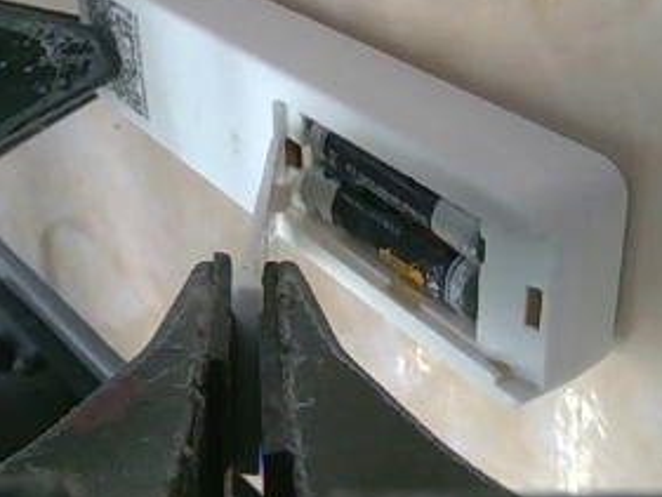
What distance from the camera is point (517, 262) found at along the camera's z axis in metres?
0.14

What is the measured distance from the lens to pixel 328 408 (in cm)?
9.3

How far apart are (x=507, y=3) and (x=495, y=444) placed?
0.08 m

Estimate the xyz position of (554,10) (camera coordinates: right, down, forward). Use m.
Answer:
(0.031, -0.034, 0.143)

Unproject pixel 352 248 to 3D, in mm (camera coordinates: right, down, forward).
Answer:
(3, 0, 173)

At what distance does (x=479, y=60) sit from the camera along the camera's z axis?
0.523 ft

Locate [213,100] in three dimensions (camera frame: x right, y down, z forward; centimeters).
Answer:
(-2.3, -2.9, 19.4)

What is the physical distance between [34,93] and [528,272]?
0.13m

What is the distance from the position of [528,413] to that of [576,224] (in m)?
0.05

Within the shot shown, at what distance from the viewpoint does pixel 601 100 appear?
142 mm

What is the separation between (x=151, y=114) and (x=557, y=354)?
11.2 cm

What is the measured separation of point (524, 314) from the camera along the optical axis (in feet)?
0.47

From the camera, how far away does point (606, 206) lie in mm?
140

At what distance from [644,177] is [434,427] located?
8.5cm

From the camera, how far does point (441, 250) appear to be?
0.500 ft

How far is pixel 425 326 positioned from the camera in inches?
6.27

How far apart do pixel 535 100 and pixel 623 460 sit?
5.8cm

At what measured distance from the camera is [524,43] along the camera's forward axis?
5.89 inches
